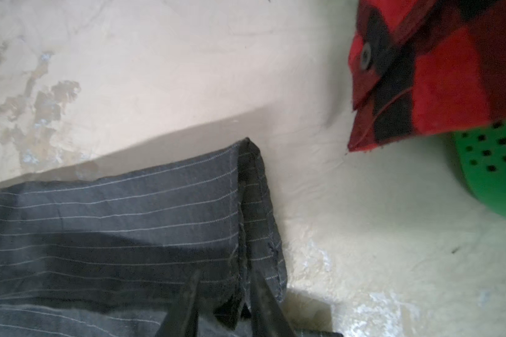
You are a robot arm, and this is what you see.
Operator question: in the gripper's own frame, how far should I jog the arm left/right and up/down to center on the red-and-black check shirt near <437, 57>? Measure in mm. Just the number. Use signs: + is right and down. [77, -87]
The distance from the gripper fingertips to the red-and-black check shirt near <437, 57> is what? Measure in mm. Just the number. 118
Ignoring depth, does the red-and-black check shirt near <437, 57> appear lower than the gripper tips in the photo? no
